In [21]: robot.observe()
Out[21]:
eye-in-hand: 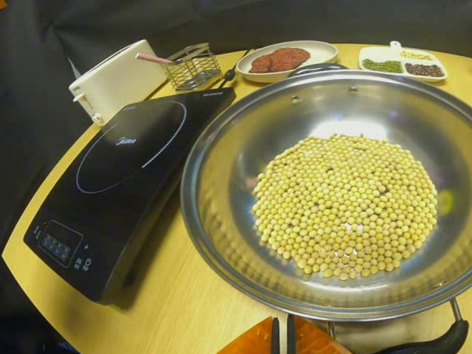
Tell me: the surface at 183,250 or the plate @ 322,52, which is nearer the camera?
The surface at 183,250, by the look of it.
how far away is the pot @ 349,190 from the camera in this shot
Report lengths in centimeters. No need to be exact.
I'd say 22 centimeters.
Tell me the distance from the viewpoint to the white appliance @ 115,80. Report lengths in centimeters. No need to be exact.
About 51 centimeters.
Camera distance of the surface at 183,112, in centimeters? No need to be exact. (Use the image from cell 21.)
It's about 37 centimeters away.
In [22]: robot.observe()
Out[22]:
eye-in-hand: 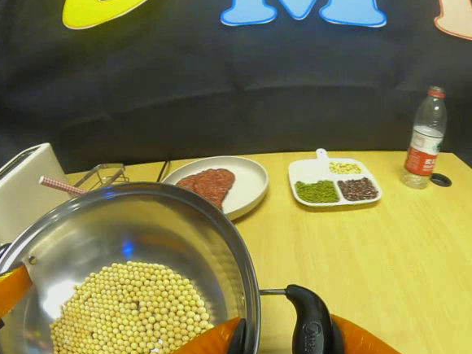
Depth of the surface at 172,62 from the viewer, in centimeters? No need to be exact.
Approximately 52 centimeters.
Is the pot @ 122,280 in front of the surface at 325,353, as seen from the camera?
no
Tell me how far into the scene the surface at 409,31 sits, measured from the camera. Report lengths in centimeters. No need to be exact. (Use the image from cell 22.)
The depth is 39 centimeters.
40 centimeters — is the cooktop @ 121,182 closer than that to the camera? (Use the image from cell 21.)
yes
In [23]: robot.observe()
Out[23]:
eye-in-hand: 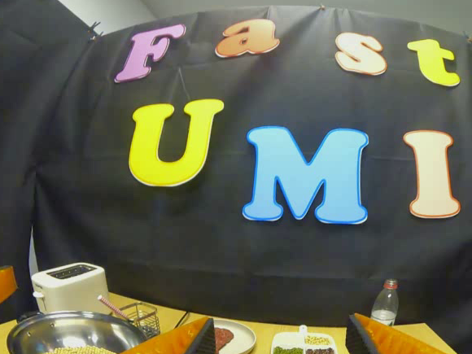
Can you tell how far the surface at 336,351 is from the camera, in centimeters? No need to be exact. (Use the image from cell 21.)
8 centimeters, roughly.
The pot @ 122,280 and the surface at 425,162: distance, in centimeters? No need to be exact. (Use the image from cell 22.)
About 51 centimeters.
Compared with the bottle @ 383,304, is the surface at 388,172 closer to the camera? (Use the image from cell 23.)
no
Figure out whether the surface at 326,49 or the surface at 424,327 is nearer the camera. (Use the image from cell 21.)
The surface at 424,327 is closest.
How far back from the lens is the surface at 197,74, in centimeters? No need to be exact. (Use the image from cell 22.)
53 centimeters or so.
